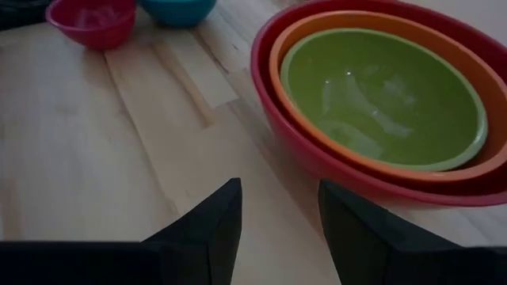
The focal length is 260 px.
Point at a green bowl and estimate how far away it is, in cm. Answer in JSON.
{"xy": [375, 90], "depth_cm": 30.0}
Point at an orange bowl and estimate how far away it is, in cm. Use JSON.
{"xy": [481, 75], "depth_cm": 25.0}
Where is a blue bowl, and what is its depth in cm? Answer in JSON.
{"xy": [178, 13], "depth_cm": 38.4}
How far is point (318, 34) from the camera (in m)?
0.279
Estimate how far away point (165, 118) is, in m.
0.313
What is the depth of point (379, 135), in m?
0.287
